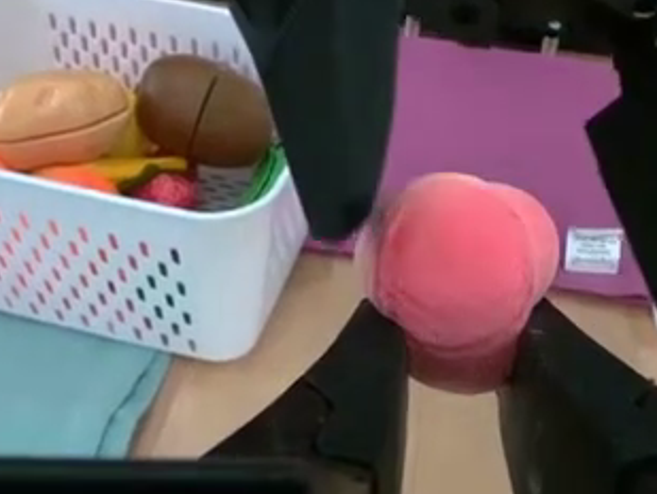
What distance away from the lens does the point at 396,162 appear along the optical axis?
0.380 metres

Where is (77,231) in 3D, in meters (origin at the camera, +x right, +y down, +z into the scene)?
(-0.083, -0.006, 0.235)

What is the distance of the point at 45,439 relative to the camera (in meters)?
0.249

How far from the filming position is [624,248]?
0.330 metres

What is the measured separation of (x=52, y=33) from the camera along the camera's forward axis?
358mm

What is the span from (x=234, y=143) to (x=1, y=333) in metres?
0.122

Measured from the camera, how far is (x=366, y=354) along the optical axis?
8.2 cm

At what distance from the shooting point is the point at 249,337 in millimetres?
271

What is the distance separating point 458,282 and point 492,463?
7.36 inches

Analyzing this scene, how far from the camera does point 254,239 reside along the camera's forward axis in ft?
0.750

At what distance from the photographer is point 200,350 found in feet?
0.889

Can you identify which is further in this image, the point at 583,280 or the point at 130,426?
the point at 583,280

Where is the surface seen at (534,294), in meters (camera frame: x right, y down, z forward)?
(0.027, 0.006, 0.089)

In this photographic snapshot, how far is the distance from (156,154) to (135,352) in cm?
9.5

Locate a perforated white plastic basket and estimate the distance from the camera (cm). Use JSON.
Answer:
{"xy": [56, 241], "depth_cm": 24.2}

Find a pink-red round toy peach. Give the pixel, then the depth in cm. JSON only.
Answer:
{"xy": [462, 258], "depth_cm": 8.9}

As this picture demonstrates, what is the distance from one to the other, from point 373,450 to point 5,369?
24.4 cm

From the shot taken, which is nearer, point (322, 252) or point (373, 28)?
point (373, 28)

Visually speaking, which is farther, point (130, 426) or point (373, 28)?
point (130, 426)
